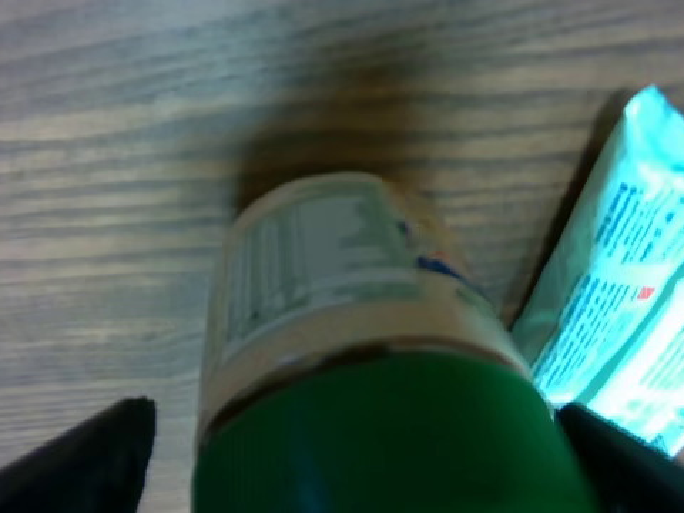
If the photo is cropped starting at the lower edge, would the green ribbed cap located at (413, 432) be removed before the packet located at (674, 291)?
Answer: Yes.
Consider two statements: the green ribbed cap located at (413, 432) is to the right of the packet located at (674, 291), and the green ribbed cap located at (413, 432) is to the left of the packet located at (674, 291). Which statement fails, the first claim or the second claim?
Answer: The first claim.
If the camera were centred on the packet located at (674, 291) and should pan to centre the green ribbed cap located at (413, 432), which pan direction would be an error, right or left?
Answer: Right.
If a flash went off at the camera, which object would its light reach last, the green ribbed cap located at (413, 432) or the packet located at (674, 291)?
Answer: The packet.
